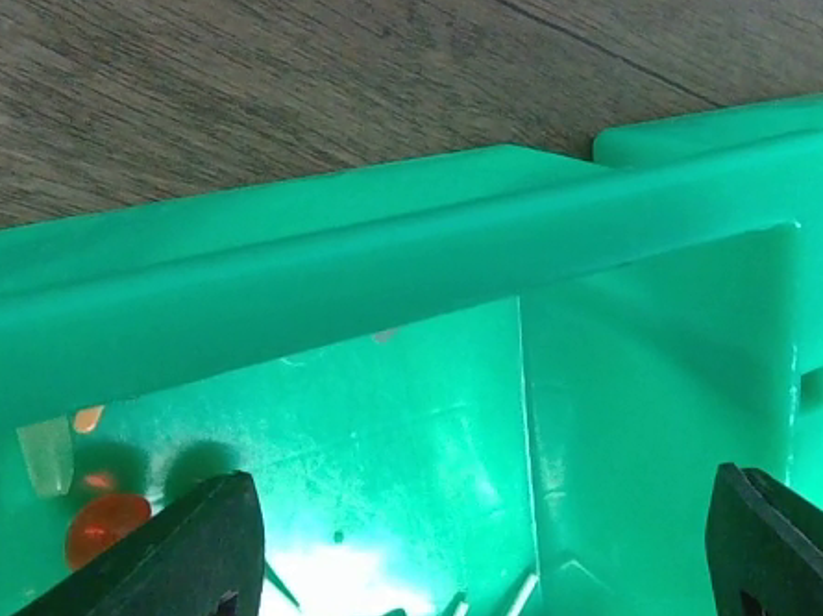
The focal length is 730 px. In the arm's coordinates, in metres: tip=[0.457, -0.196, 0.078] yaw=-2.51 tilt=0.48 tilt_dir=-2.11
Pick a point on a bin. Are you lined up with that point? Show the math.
Bin: pixel (481, 367)
Spot straight below the gripper: (350, 346)
Error right in the image: about 0.030 m
Error up in the image: about -0.010 m
Image right, in the arm's axes = (cos(yaw), sin(yaw)) = (cos(-2.51), sin(-2.51)) = (-0.807, -0.590)
Image up, in the arm's axes = (-sin(yaw), cos(yaw)) = (0.590, -0.807)
Move = error right * image right + error up * image up = 0.030 * (-0.807, -0.590) + (-0.010) * (0.590, -0.807) = (-0.030, -0.010) m
Target = tip + move = (0.457, -0.196) + (-0.030, -0.010) = (0.427, -0.206) m
Length of the move = sqrt((-0.030)^2 + (-0.010)^2) = 0.032 m
Lined up (within 0.02 m)? 0.032 >= 0.02, so no
